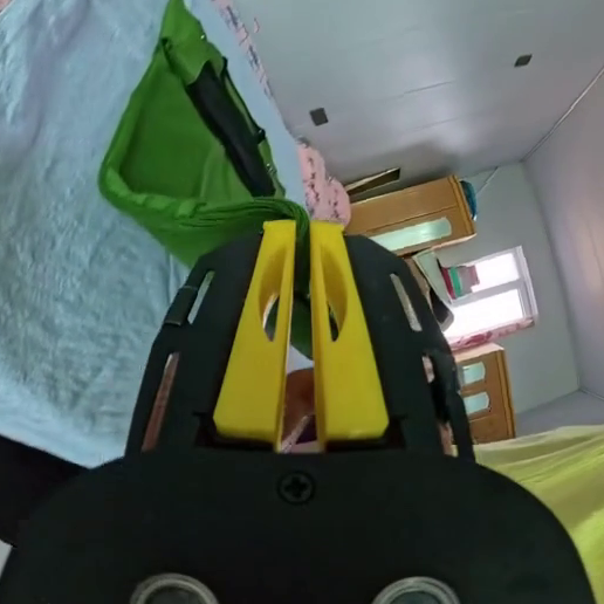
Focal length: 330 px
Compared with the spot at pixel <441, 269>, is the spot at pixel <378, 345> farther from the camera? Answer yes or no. No
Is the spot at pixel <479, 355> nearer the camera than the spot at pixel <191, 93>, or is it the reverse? Comparing how far the spot at pixel <479, 355> and the spot at pixel <191, 93> are from the camera, the nearer is the spot at pixel <191, 93>.
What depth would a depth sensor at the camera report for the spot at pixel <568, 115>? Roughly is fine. The camera sees the spot at pixel <568, 115> at a depth of 226 centimetres.
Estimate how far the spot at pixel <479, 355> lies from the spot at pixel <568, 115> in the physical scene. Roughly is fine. Going straight from the spot at pixel <568, 115> to the spot at pixel <479, 355> covers 261 centimetres.
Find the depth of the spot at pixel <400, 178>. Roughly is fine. Judging by eye, the spot at pixel <400, 178> is 331 centimetres from the camera.
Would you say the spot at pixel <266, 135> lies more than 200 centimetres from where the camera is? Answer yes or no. No
